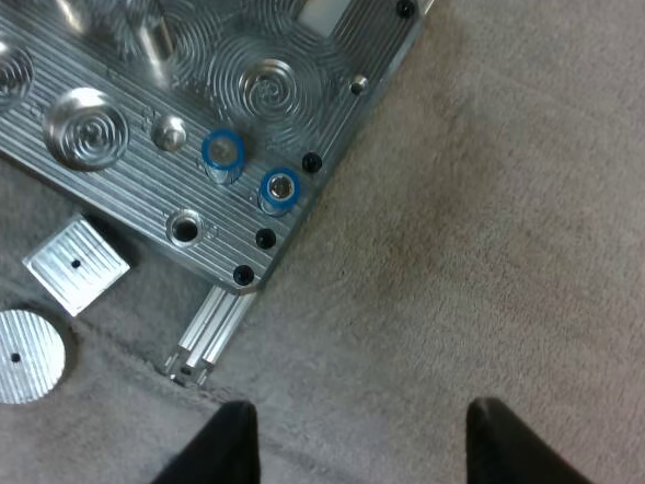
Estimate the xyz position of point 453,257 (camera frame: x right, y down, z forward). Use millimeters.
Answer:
(82, 10, 416)

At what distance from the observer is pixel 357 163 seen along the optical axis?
409mm

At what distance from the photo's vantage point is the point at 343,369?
0.405m

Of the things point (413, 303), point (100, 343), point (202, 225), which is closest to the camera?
point (202, 225)

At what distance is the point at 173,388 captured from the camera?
38.8 cm

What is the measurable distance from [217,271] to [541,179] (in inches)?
8.59

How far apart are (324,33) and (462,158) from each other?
4.87 inches

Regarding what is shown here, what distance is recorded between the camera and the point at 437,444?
41.1 cm

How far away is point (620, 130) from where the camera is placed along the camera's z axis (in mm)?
434

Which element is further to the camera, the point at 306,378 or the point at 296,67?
the point at 306,378

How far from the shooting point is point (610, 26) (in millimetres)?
435

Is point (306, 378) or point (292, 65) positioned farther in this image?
point (306, 378)

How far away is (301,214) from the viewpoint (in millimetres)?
346

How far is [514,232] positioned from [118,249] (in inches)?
9.50

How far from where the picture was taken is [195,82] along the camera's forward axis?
339mm

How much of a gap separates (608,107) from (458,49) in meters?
0.106

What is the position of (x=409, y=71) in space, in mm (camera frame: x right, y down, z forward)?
(53, -105, 415)

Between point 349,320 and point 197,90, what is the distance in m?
0.162

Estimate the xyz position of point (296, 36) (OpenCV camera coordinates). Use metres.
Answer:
(-0.013, -0.106, 0.347)

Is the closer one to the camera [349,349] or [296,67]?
[296,67]

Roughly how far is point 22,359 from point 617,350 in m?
0.355

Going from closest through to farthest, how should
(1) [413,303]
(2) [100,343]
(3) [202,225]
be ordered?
(3) [202,225], (2) [100,343], (1) [413,303]

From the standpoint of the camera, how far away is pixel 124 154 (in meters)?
0.335
